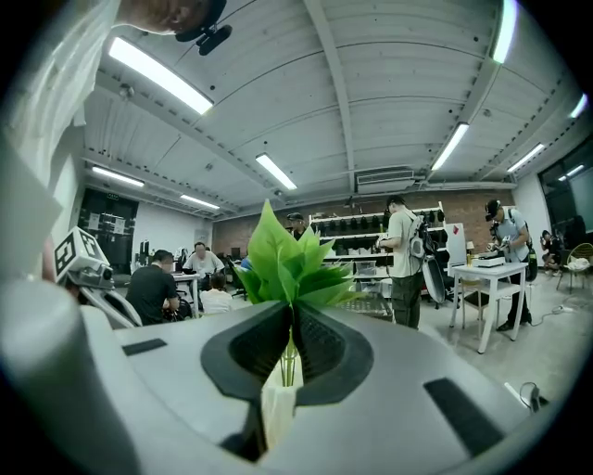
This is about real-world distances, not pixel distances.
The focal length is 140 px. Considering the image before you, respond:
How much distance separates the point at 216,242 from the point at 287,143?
15.121 feet

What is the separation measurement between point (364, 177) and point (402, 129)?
125.2 centimetres

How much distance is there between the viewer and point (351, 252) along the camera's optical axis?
2861 mm

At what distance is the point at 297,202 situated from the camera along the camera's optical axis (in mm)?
4040

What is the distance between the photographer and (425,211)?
7.405 feet

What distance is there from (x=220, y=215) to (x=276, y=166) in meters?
3.791

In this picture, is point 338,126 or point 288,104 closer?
point 288,104

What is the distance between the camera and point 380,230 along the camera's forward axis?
275.8 centimetres

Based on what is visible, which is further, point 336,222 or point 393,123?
point 336,222

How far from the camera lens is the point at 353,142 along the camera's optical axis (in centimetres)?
204.2

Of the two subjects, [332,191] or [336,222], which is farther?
[332,191]

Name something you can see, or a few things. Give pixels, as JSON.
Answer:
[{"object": "vase", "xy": [279, 409]}]

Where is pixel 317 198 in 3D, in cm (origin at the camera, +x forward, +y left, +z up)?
(381.0, -58.4, 96.3)

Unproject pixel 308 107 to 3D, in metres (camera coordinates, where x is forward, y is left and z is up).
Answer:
(1.443, -0.152, 1.629)

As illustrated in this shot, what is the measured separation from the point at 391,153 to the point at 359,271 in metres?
2.426

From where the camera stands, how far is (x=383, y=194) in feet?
10.383

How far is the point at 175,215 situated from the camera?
13.139 ft

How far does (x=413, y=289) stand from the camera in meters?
1.076
